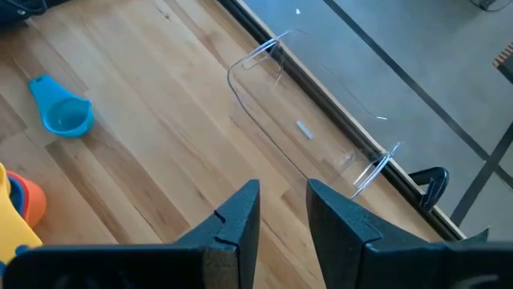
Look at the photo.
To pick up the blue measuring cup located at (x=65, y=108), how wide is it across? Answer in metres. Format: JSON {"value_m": 0.062}
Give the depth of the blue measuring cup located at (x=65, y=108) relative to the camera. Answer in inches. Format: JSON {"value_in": 15.4}
